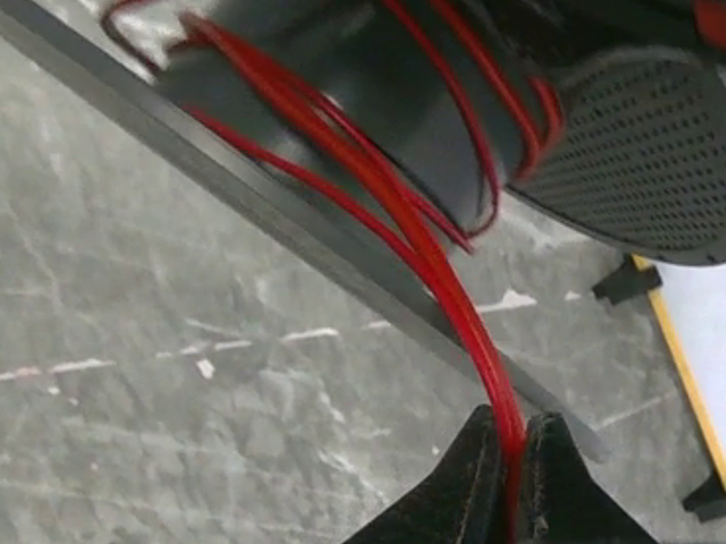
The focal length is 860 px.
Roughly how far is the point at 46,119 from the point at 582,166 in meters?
0.252

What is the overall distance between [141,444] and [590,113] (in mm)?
276

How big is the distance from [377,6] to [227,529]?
0.296m

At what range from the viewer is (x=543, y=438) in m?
0.118

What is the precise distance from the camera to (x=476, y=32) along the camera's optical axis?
0.589 feet

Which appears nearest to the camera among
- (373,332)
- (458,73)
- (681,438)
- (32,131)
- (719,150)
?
(719,150)

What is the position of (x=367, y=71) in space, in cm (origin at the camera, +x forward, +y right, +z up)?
(17.8, 0.2, 4.0)

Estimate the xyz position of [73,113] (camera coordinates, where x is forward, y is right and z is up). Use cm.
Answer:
(39.7, -11.6, 6.6)

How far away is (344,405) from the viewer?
1.412ft

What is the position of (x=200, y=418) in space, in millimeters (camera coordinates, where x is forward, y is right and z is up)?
(407, -70, -67)

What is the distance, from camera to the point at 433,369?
0.448 m

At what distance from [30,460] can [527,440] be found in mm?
314

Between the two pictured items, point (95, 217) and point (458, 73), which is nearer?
point (458, 73)

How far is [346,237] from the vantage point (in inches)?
6.94

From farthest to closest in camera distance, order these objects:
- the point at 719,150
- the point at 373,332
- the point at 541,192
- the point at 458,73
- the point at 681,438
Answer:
the point at 681,438 → the point at 373,332 → the point at 541,192 → the point at 458,73 → the point at 719,150

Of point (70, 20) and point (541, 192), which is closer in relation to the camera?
point (541, 192)

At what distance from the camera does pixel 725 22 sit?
68mm

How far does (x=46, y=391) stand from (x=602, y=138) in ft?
0.901

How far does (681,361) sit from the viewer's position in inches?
18.58

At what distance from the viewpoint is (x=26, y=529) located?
383 mm

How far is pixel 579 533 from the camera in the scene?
0.083 metres

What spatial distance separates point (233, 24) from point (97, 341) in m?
0.245

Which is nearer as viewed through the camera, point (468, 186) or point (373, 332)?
point (468, 186)
